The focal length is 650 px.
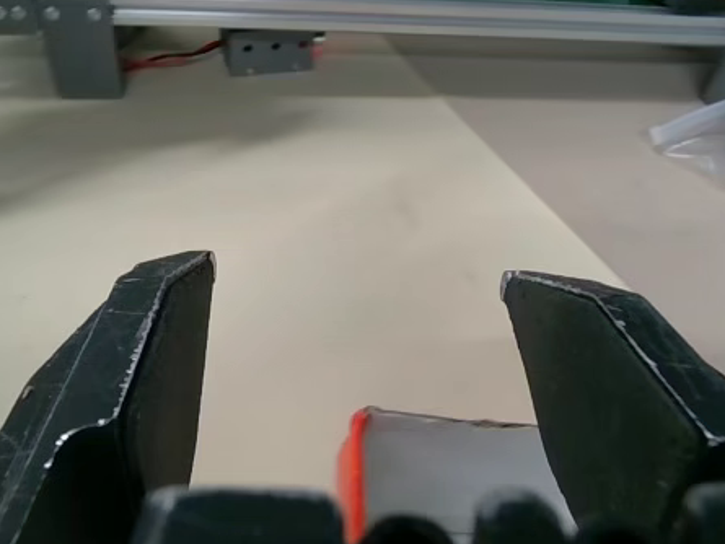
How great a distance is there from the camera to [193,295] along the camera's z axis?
0.086 metres

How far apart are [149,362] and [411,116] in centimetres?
36.5

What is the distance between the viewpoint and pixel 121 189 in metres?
0.333

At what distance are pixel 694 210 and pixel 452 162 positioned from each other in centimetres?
14.5

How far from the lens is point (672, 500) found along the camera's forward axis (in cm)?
6.8

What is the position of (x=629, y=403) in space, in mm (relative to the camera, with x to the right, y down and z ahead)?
(29, 14, 73)

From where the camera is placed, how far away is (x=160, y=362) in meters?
0.070

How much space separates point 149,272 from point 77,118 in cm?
33.0

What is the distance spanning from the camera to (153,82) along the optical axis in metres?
0.396

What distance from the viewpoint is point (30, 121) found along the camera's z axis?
0.357m

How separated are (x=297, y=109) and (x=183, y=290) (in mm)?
333

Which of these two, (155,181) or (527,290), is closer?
(527,290)

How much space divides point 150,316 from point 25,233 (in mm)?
273

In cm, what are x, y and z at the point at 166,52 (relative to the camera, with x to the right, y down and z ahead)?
(-12.7, -14.3, 40.7)

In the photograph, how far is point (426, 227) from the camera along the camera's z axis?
0.346 metres

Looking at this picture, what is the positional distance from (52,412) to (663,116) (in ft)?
1.578

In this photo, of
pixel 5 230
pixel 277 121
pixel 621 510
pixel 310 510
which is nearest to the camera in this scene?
pixel 310 510

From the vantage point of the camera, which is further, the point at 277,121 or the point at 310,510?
the point at 277,121

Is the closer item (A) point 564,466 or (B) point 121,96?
(A) point 564,466

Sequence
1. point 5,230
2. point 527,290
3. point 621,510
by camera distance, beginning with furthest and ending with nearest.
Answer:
point 5,230 > point 527,290 > point 621,510

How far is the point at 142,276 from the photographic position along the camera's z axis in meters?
0.079

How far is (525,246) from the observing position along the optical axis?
0.347 m

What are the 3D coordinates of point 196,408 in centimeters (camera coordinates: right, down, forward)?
(-2.3, 1.9, 8.9)
